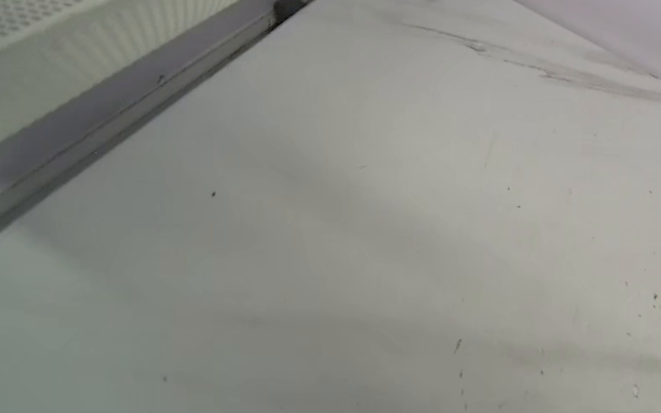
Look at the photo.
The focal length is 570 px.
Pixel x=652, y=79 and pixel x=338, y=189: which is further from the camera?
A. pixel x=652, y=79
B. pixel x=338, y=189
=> A. pixel x=652, y=79
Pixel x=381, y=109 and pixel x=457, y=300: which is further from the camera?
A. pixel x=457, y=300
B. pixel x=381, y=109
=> B. pixel x=381, y=109
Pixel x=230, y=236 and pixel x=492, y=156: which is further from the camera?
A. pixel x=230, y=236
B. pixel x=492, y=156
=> B. pixel x=492, y=156
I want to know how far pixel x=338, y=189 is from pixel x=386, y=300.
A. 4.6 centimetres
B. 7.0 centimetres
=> B. 7.0 centimetres
